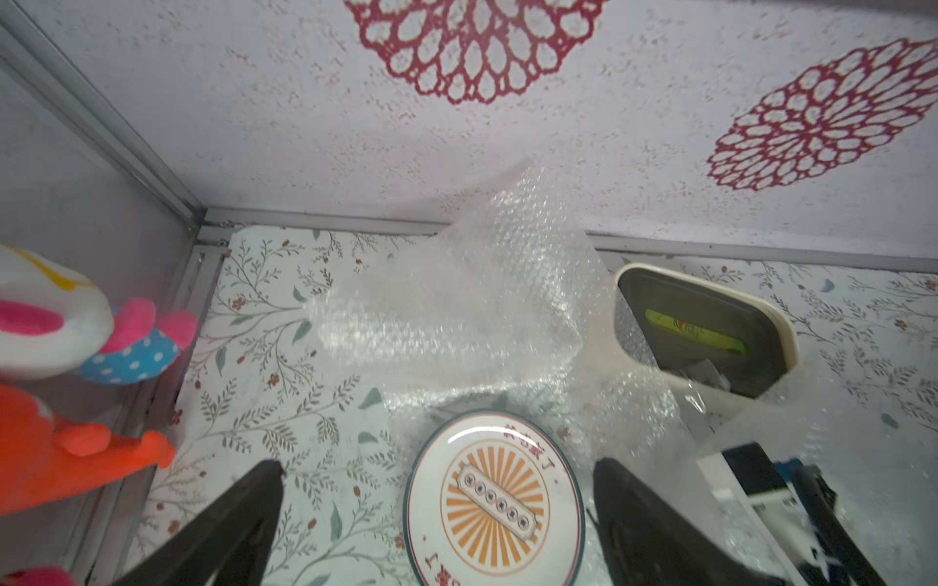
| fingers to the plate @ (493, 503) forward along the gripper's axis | 145 mm. |
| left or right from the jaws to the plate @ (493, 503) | Right. |
